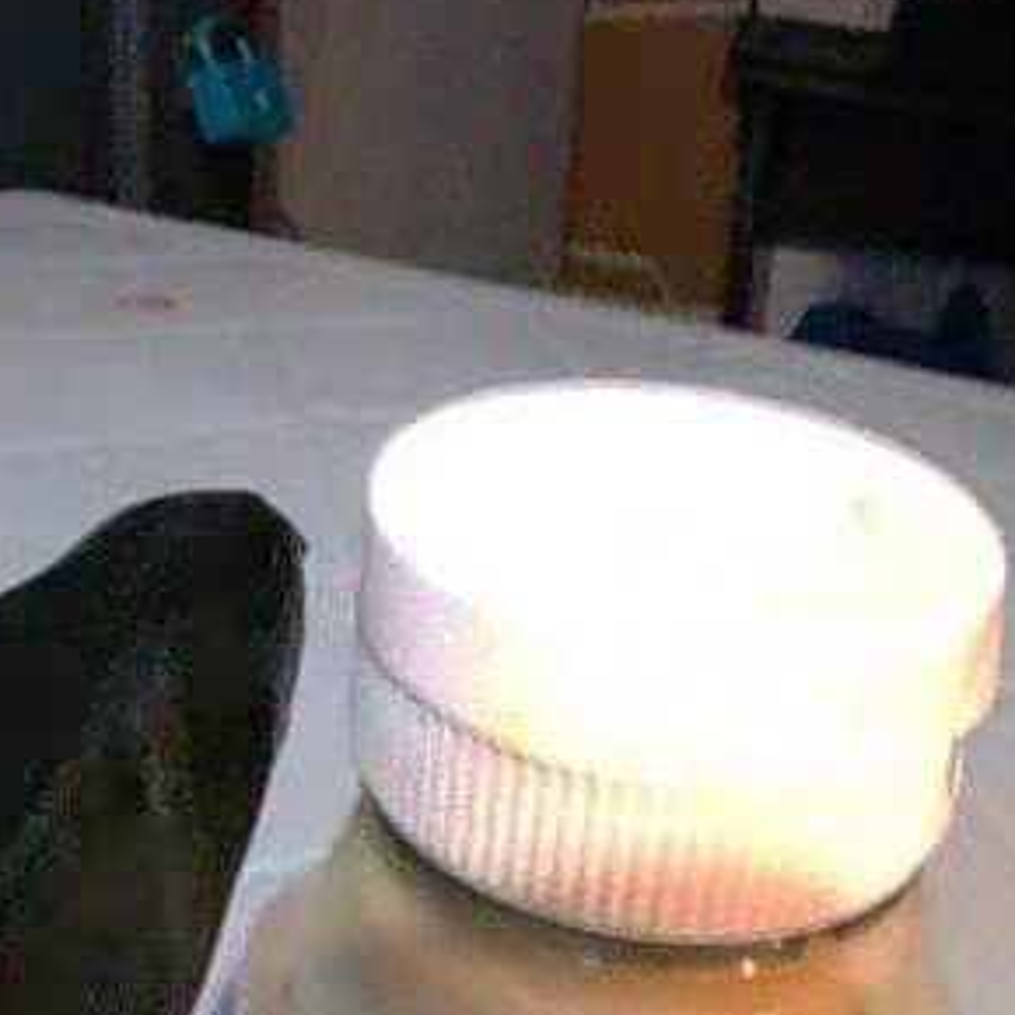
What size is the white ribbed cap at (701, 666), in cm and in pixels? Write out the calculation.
True size: about 3.9 cm
Endpoints: (362, 635), (993, 693)
Size in pixels = sqrt((993 - 362)^2 + (693 - 635)^2) = 634 px
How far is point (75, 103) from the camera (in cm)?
80.1
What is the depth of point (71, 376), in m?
0.496
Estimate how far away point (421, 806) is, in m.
0.084
